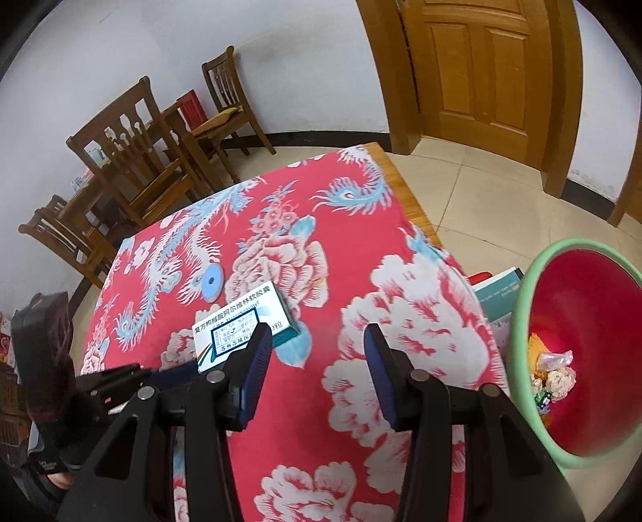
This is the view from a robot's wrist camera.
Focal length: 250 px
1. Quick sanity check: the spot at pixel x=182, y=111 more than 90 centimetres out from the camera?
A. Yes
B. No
A
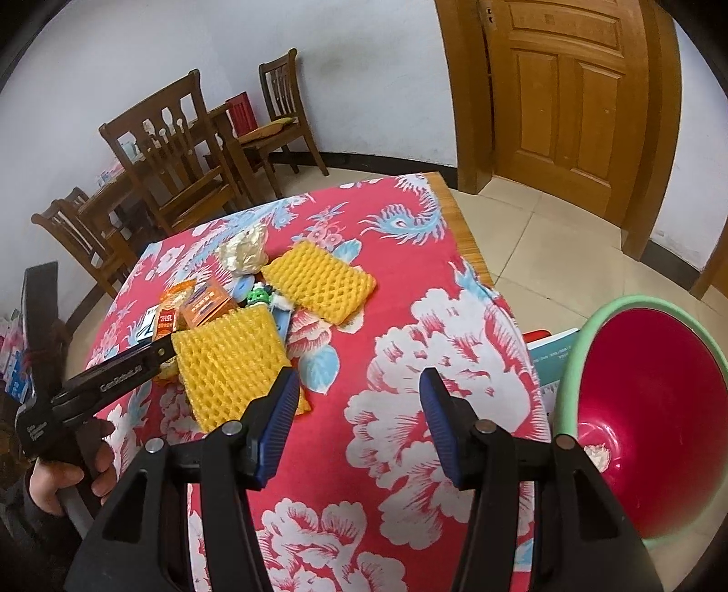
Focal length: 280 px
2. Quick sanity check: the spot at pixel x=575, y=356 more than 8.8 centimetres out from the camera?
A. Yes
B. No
A
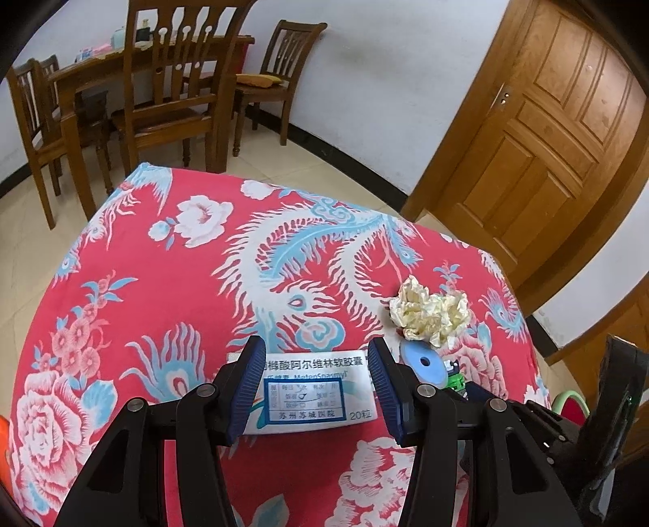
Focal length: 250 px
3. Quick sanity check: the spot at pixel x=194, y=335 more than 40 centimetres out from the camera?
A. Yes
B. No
B
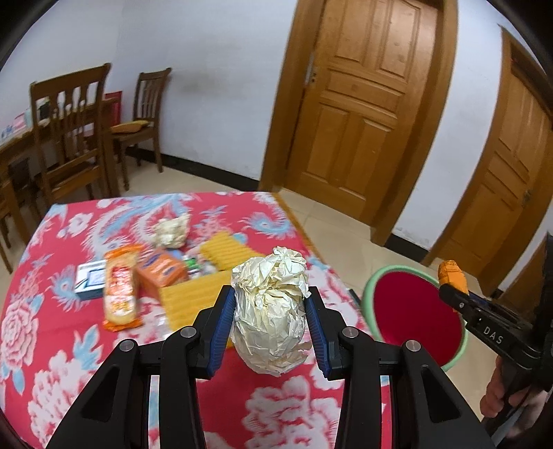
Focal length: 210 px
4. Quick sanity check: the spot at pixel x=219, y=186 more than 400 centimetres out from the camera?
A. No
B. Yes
A
